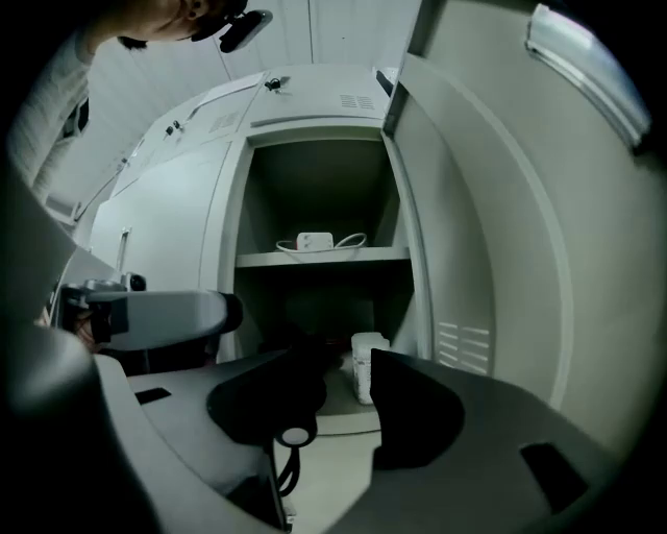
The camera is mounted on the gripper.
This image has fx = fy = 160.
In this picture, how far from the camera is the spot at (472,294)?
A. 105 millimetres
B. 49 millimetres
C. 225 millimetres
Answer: A
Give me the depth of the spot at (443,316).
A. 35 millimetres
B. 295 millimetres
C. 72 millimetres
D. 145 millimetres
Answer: D
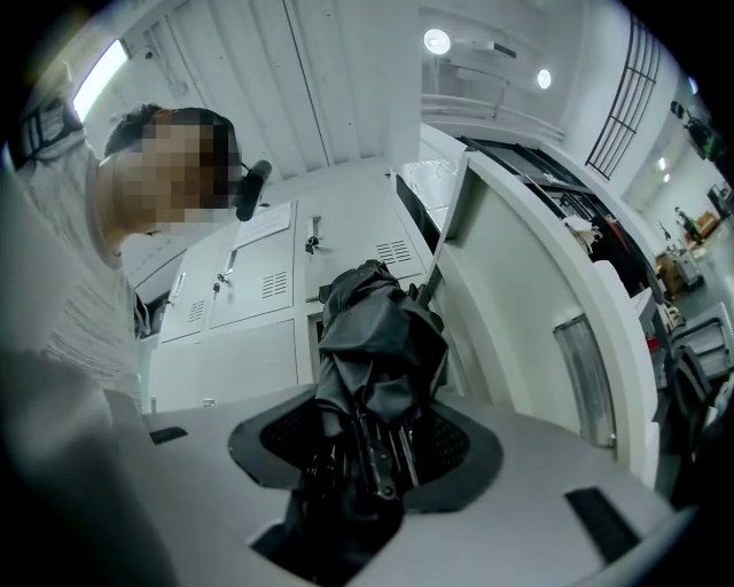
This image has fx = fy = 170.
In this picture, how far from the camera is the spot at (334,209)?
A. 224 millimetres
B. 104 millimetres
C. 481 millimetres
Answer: C
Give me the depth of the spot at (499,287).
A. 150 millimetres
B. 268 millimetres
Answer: A
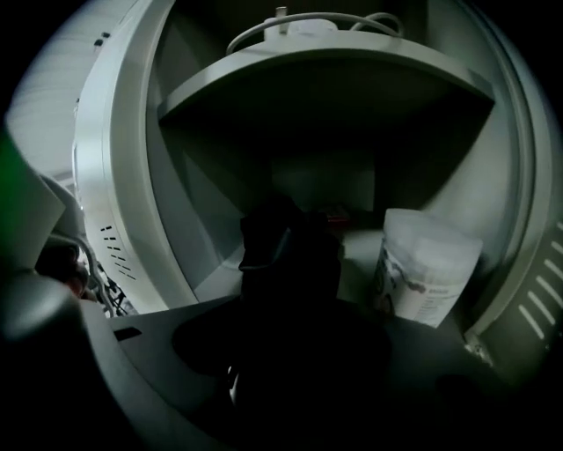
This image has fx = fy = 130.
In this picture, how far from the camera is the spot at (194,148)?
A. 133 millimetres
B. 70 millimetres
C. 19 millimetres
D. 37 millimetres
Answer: A
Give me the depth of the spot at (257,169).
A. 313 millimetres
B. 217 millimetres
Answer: A
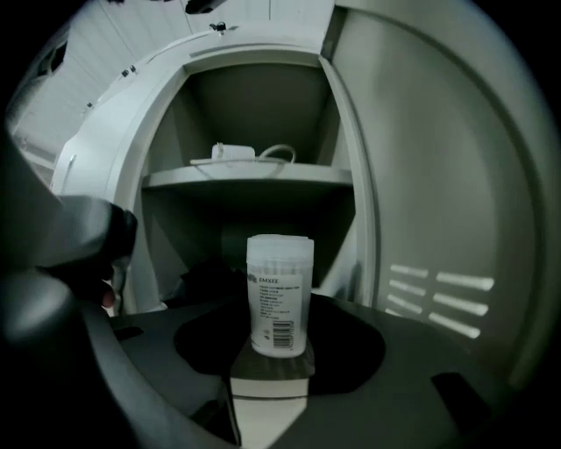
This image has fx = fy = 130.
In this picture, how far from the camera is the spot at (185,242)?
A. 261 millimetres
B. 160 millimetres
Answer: A
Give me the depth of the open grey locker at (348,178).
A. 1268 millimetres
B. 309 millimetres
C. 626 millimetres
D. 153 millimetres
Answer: D
